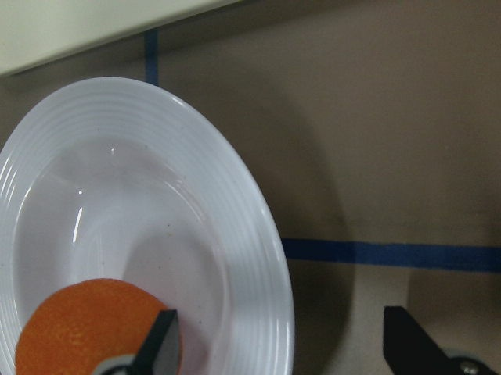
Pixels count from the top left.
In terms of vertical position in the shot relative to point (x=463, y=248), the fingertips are further down.
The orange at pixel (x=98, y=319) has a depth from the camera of 16 cm.
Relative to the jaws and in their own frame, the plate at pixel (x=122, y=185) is 9 cm to the left, 5 cm up and 5 cm forward.
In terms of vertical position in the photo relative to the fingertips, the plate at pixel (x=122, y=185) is further up.
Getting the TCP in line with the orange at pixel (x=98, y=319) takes 8 cm to the left and 0 cm down.
